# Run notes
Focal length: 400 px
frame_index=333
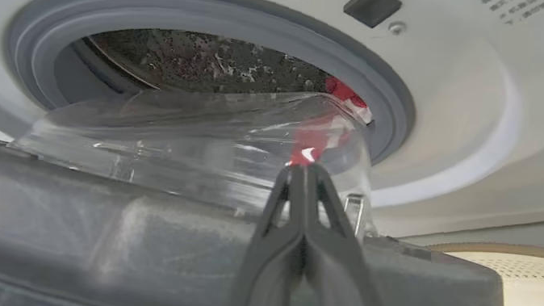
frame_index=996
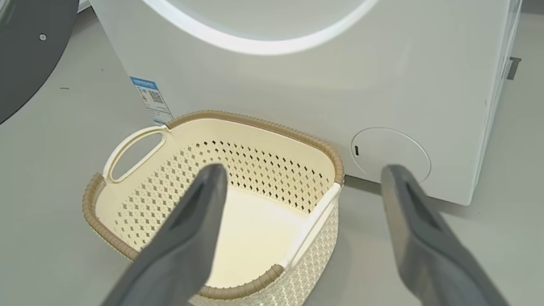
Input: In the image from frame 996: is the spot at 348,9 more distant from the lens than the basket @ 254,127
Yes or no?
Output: No.
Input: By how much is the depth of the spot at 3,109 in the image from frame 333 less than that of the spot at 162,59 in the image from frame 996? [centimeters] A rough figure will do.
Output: 24 cm.
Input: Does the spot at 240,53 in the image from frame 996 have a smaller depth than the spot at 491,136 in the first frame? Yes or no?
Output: No.
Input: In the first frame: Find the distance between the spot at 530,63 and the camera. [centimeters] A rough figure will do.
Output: 18 cm.
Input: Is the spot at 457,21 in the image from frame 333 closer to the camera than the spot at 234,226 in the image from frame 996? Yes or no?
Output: Yes.
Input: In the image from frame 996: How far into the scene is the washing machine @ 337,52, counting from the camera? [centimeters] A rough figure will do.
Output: 46 cm.
